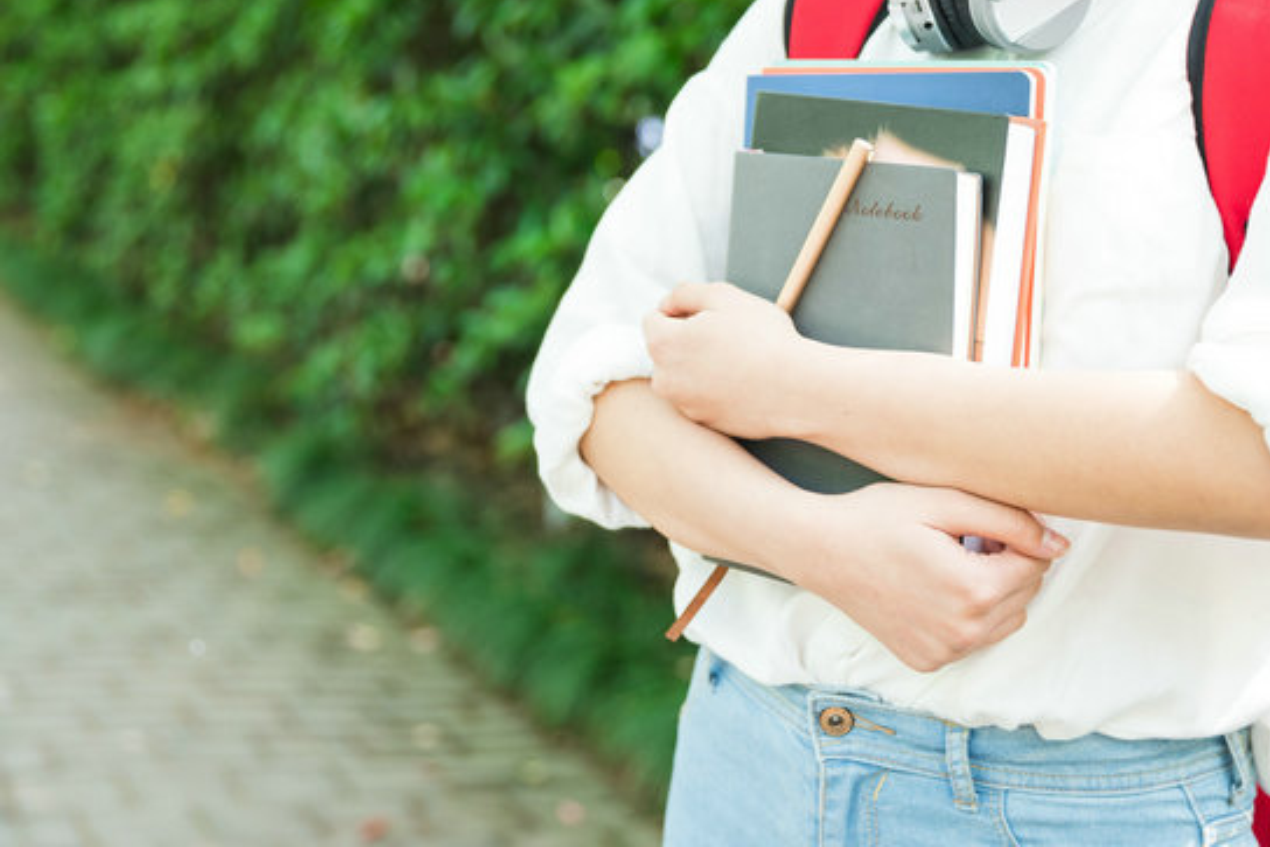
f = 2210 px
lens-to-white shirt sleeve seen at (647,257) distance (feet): 4.8
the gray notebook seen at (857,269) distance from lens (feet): 4.3
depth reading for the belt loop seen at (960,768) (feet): 4.3
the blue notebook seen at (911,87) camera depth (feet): 4.2
